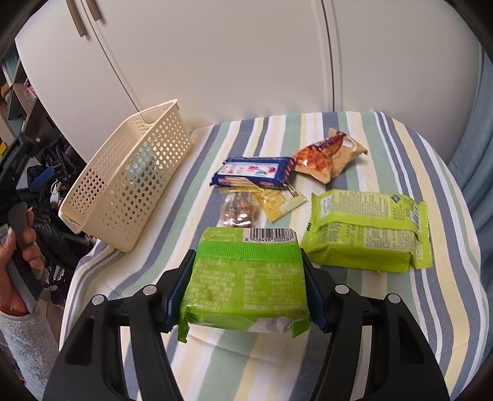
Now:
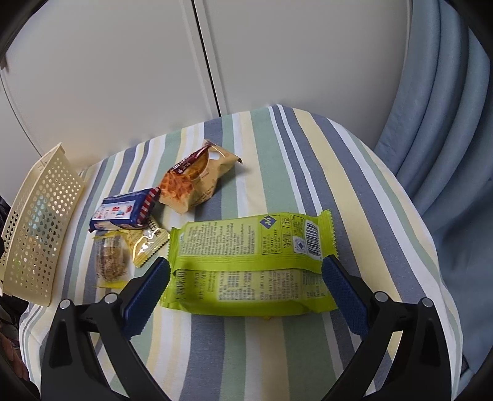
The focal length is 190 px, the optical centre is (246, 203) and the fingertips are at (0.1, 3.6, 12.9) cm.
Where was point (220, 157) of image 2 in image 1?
[352, 146]
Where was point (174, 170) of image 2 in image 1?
[315, 147]
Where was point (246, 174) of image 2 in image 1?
[363, 164]
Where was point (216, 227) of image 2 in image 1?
[361, 196]
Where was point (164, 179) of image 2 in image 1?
[301, 153]
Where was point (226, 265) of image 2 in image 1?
[371, 222]
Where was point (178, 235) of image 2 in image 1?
[318, 199]
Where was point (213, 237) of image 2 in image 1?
[359, 202]
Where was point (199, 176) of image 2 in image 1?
[331, 157]
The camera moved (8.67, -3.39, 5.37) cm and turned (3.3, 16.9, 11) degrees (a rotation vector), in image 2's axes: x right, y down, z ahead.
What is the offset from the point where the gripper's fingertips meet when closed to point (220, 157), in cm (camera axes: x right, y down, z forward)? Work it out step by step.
In image 1: (352, 146)
Lens distortion: too large to triangulate
Depth by eye ≈ 20.2 cm
Right of the camera = (x - centre x) · depth / focal length = (220 - 246) · 20.2 / 190 = -2.8 cm
Down from the camera = (y - centre y) · depth / focal length = (157 - 203) · 20.2 / 190 = -4.9 cm
From the fingertips = (right, down, depth) - fingertips = (-2.8, -4.9, 20.2) - (0.1, 3.6, 12.9) = (-2.9, -8.5, 7.3) cm
Would the fingertips close on that exact spot? no
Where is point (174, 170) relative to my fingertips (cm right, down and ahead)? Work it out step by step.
In image 1: (315, 147)
Lens distortion: too large to triangulate
Depth by eye ≈ 20.0 cm
Right of the camera ≈ -8.0 cm
Down from the camera ≈ -3.7 cm
From the fingertips = (right, down, depth) - fingertips = (-8.0, -3.7, 20.0) - (0.1, 3.6, 12.9) = (-8.1, -7.3, 7.1) cm
Would the fingertips close on that exact spot? no
